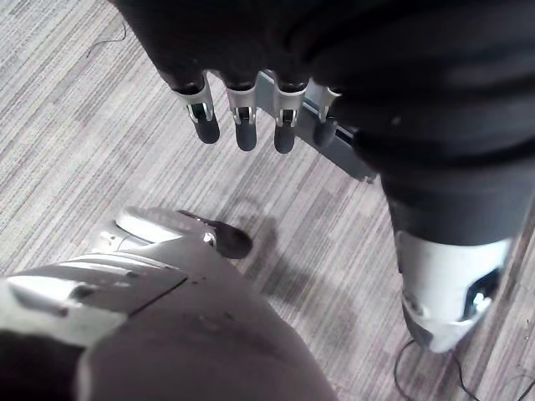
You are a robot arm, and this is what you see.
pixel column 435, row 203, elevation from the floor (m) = 0.521
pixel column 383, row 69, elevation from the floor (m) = 0.534
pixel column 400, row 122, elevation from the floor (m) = 0.530
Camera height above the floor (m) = 0.584
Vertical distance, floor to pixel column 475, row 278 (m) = 0.509
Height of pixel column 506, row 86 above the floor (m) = 0.544
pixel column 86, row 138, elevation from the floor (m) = 0.000
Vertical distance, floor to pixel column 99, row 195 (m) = 0.000
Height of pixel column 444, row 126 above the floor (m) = 0.535
